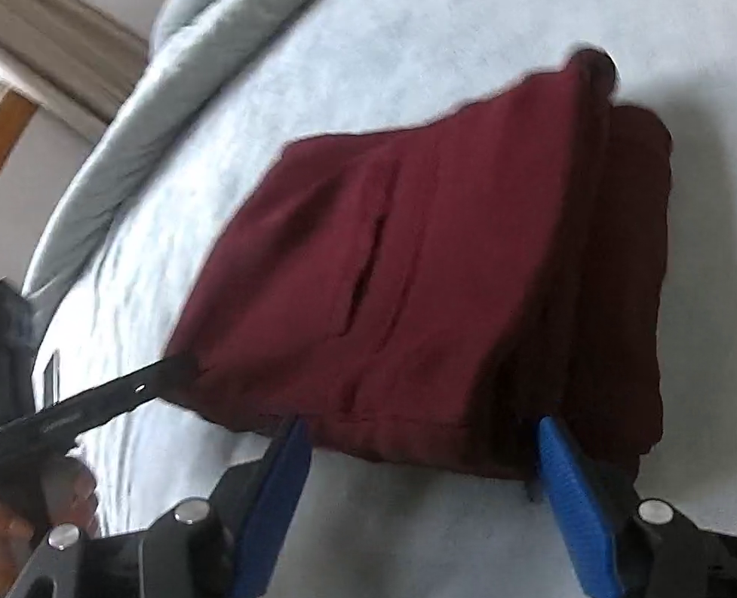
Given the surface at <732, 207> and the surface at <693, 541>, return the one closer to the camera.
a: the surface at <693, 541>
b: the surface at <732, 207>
a
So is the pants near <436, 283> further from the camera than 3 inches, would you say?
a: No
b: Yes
b
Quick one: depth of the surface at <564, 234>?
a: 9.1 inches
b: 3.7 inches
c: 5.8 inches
c
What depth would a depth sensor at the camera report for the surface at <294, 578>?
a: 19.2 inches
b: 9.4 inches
b
